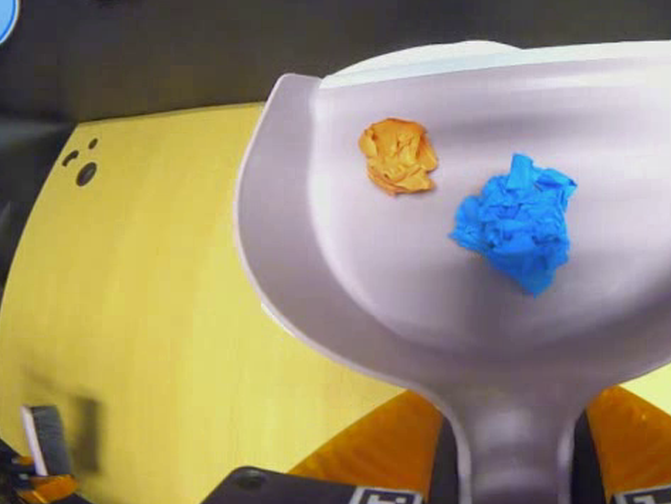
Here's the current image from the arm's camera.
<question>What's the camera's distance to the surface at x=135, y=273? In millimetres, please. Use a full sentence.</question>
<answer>From where the picture was taken, the surface at x=135, y=273 is about 436 millimetres away.</answer>
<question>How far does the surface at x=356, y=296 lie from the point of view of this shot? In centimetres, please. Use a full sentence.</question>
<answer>From the lens, the surface at x=356, y=296 is about 16.6 centimetres away.</answer>
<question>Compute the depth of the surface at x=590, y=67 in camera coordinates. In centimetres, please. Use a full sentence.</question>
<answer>In this image, the depth of the surface at x=590, y=67 is roughly 13.0 centimetres.</answer>
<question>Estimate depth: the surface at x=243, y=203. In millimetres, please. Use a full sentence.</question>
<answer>The distance from the camera to the surface at x=243, y=203 is 159 millimetres.</answer>
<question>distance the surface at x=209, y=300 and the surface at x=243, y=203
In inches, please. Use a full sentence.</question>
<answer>The direct distance between the surface at x=209, y=300 and the surface at x=243, y=203 works out to 10.1 inches.</answer>
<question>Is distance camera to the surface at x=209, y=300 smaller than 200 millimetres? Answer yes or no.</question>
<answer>No</answer>
